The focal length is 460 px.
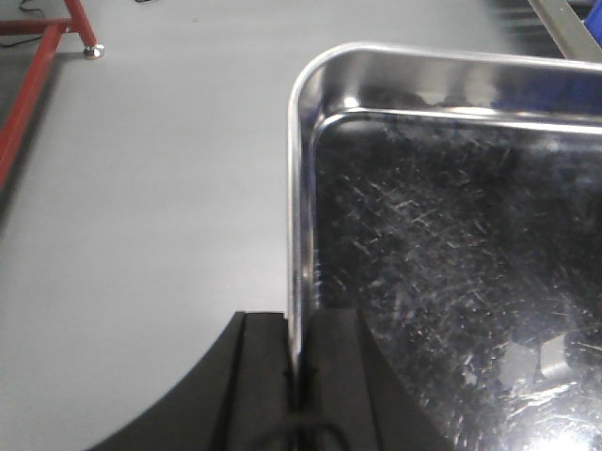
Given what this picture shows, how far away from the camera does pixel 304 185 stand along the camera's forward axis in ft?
0.635

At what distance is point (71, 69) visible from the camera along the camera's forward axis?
1.856 metres

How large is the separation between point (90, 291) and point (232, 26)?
131.0 centimetres

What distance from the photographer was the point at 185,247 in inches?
53.08

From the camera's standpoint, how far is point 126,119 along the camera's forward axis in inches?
55.75

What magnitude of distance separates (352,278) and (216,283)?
1208 mm

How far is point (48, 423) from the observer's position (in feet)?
3.557

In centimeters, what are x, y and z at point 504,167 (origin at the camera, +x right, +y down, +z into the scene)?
(7.7, -1.3, 16.7)

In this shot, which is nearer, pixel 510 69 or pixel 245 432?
pixel 245 432

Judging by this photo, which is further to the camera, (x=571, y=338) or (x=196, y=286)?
(x=196, y=286)

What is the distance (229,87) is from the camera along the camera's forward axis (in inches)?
69.91

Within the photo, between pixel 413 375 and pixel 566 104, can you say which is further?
pixel 566 104

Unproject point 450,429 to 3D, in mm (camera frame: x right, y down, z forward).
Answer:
(47, 66, 138)

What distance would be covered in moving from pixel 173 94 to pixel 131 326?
80.9 cm

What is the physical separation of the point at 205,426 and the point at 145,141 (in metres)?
1.372

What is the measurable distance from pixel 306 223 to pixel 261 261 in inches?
47.34

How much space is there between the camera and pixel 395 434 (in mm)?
75

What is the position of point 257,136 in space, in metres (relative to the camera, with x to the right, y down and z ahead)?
(-0.119, -0.242, 1.631)

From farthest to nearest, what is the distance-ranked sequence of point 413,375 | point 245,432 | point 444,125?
1. point 444,125
2. point 413,375
3. point 245,432

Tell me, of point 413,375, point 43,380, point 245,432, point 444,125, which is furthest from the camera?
point 43,380

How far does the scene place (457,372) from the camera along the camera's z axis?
0.446 feet

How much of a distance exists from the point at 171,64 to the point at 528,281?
6.090 feet

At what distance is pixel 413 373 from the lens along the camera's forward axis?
0.135 metres
